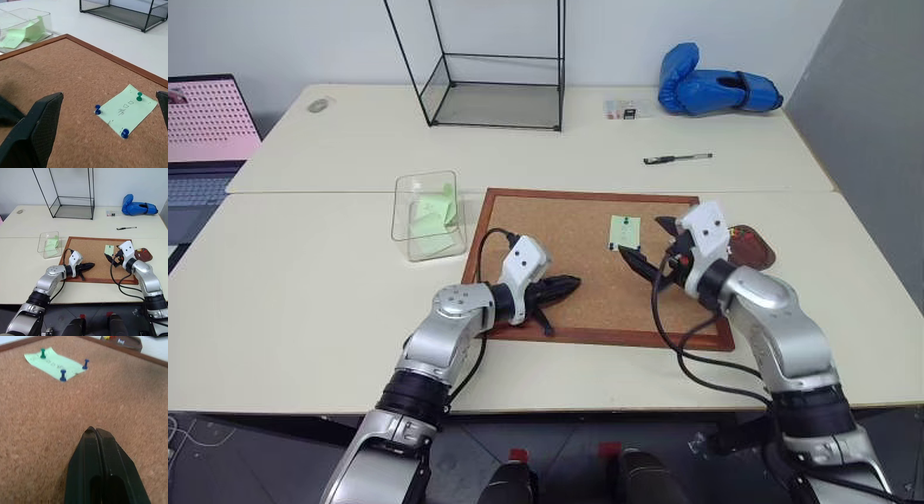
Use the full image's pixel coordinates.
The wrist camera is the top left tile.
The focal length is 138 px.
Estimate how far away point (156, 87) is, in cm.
22.5
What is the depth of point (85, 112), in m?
0.179
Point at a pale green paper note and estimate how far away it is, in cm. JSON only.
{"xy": [127, 109], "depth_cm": 18.6}
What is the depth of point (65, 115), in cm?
17.4
